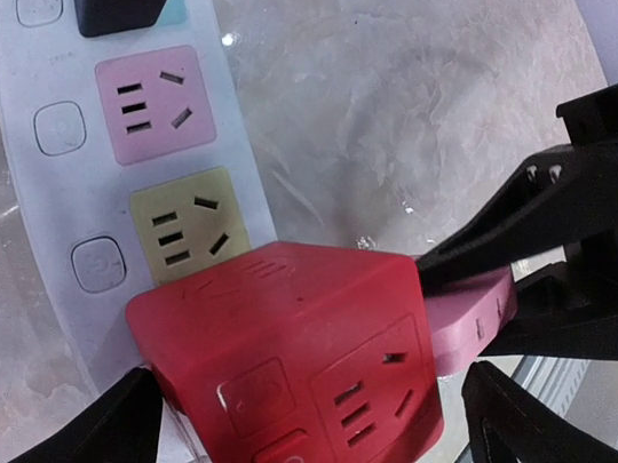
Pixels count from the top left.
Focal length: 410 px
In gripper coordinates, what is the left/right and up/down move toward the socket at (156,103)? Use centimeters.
left: 4.7 and up: 5.9

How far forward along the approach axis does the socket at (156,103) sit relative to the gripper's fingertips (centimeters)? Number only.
5.5

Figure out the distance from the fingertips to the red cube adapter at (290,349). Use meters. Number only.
0.032

